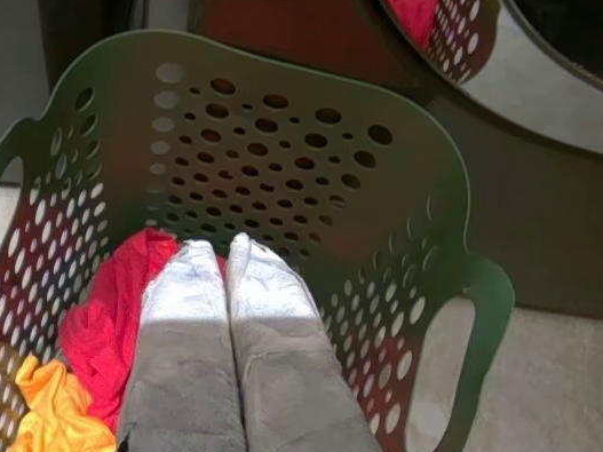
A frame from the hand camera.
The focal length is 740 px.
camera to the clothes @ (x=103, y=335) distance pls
22.3 in

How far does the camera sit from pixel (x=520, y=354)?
32.1 in

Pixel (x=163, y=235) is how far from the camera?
26.3 in

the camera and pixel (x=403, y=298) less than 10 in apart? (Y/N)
N

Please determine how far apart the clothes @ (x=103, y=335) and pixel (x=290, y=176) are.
7.7 in

